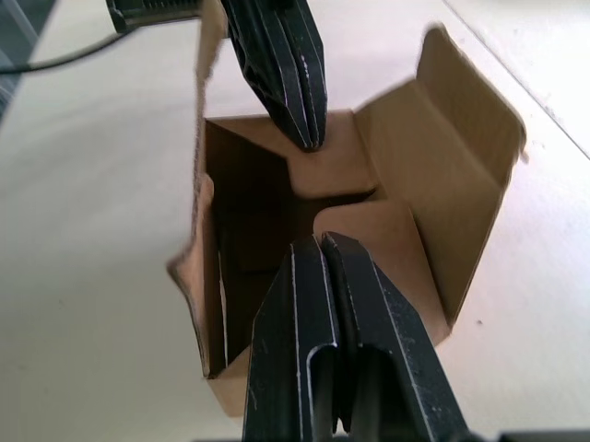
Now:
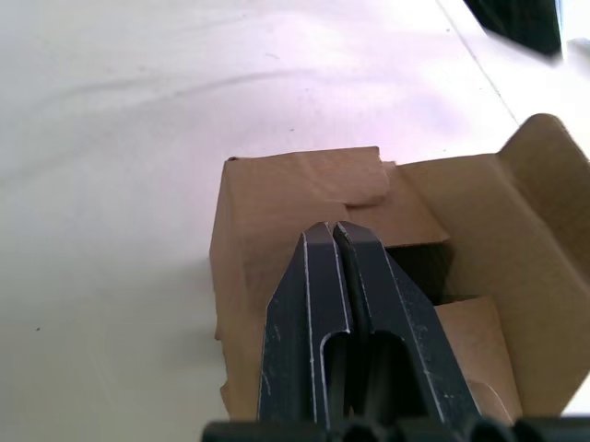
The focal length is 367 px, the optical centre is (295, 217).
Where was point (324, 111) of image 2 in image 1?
hidden
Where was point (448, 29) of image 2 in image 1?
out of view
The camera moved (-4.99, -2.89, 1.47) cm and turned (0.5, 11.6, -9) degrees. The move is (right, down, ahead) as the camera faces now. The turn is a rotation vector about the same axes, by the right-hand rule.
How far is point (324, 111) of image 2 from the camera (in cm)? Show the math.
In image 1: hidden, so can't triangulate
Estimated depth ≈ 24.0 cm
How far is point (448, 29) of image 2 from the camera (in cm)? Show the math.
In image 1: out of view, so can't triangulate
Estimated depth ≈ 34.4 cm
